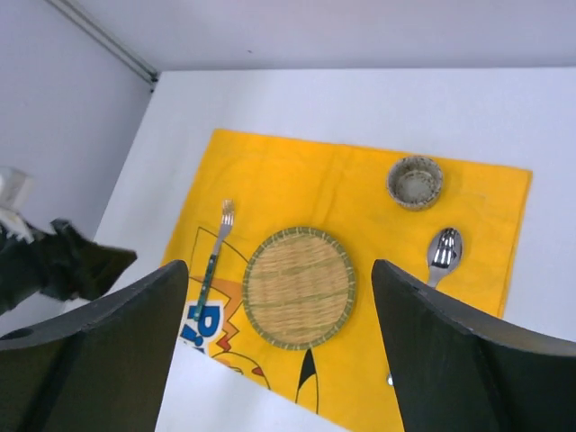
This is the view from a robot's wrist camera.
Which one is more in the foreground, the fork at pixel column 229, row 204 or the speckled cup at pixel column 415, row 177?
the speckled cup
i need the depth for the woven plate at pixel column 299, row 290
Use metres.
around 0.524 m
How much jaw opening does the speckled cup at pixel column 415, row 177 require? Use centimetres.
around 7.1 cm
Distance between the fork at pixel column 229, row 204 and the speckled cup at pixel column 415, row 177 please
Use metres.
around 0.315 m
